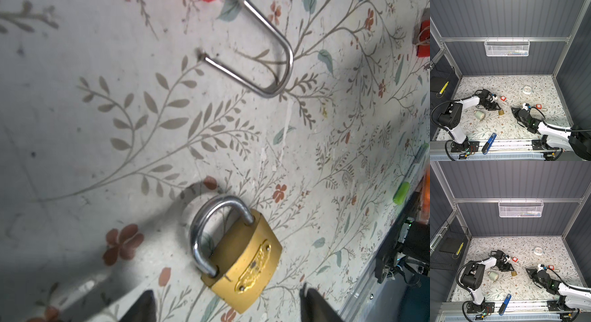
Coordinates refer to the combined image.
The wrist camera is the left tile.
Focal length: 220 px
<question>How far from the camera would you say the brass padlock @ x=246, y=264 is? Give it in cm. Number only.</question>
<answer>12</answer>
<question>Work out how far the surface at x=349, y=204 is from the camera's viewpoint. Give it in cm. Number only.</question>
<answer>24</answer>
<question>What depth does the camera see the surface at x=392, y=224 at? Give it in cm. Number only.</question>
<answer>37</answer>
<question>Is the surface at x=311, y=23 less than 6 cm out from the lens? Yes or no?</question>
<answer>no</answer>
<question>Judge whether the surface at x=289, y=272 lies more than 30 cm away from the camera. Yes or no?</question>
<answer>no</answer>
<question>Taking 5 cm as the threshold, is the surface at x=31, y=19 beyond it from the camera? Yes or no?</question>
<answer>yes</answer>
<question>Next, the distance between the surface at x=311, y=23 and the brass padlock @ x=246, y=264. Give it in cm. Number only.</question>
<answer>14</answer>
